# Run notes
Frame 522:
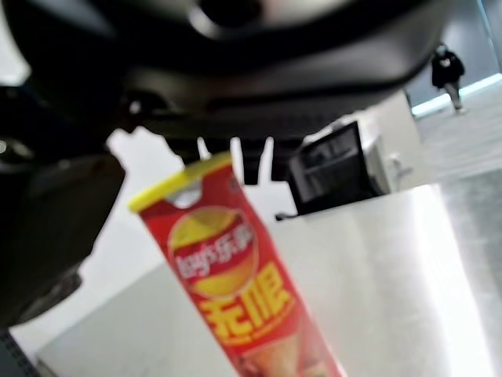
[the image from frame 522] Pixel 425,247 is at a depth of 30 cm.
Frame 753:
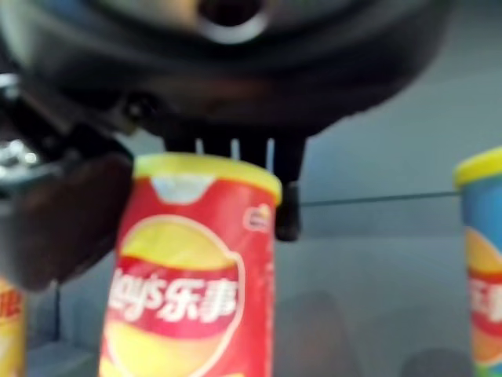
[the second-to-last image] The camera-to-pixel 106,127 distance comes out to 7 cm.
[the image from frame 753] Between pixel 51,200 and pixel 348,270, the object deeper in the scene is pixel 348,270.
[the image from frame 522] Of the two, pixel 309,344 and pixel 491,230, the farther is pixel 491,230.
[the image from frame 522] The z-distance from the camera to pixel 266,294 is 15 cm.
